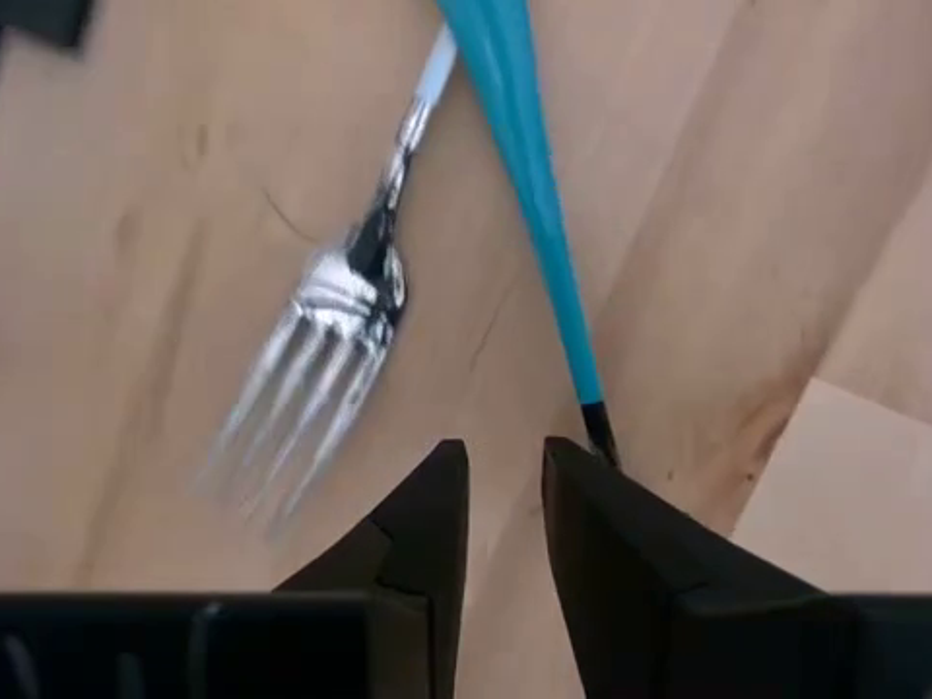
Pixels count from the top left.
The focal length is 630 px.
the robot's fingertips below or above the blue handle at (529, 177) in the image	below
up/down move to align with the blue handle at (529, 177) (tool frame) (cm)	4.5 up
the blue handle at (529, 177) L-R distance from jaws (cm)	0.4 to the right
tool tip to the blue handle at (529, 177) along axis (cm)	2.6
